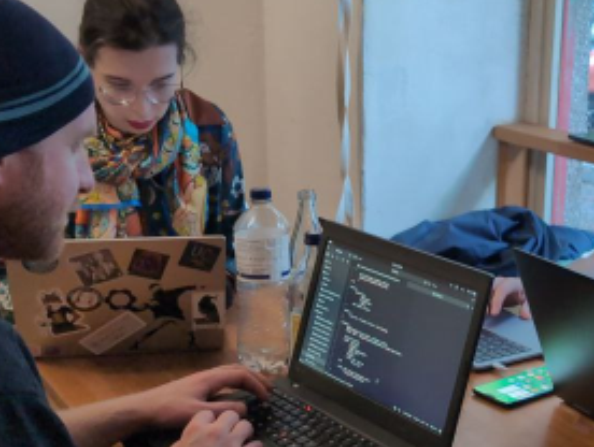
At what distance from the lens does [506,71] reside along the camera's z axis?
9.60 ft

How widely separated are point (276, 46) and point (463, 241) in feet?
3.35

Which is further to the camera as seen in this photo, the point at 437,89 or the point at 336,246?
the point at 437,89

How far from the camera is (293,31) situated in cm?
298

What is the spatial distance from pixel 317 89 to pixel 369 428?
5.70 feet

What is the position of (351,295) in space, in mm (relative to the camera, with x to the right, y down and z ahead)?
(71, 93, 1356)

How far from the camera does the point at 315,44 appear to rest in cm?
287

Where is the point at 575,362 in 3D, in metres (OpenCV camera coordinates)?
(0.37, 0.18, 1.35)

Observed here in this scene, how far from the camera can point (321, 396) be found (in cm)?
139

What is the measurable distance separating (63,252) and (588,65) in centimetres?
173

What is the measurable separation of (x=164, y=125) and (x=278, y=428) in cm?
88

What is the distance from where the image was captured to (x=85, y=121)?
1.21 meters

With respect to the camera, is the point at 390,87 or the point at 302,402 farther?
the point at 390,87

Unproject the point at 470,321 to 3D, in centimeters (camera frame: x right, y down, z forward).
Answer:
(19, 11, 117)

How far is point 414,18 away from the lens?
275 cm

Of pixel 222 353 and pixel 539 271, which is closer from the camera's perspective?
pixel 539 271

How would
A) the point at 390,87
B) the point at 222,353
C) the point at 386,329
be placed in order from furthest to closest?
the point at 390,87 → the point at 222,353 → the point at 386,329

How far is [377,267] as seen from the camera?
1310 mm

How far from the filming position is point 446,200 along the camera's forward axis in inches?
116

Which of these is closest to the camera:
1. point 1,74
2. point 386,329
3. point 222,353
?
point 1,74

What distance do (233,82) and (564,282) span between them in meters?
2.02

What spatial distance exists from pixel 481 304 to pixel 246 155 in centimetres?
215

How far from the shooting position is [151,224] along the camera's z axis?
2068 millimetres
